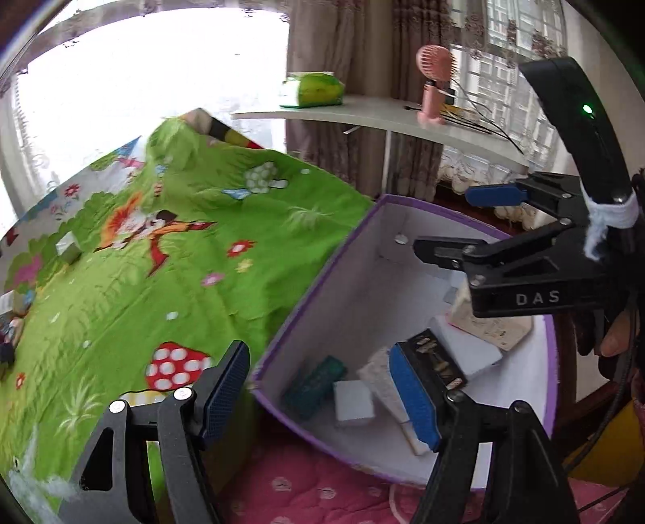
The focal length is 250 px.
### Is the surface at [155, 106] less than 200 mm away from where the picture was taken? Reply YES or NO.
NO.

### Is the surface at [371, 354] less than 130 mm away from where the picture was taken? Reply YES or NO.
NO.

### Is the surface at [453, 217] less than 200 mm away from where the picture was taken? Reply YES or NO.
NO.

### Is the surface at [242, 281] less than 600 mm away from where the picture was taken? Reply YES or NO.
YES.

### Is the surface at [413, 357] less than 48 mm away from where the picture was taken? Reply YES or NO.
NO.

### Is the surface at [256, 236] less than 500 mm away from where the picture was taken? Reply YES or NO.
YES.

